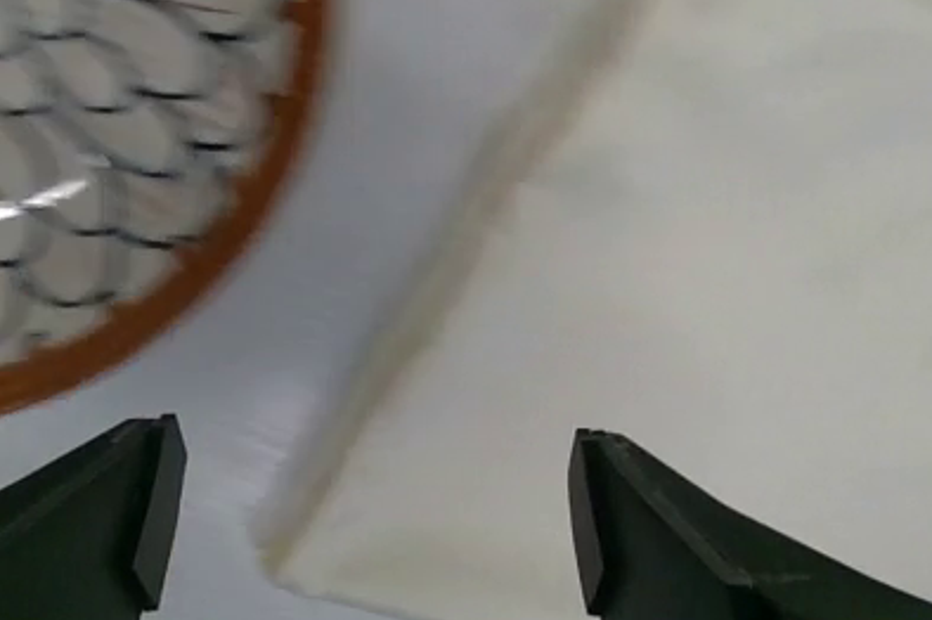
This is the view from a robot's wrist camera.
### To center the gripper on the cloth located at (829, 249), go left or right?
Right.

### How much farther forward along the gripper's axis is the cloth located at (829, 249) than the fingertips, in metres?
0.15 metres.

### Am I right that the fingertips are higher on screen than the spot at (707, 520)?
Yes.

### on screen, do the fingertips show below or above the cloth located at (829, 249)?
Below.

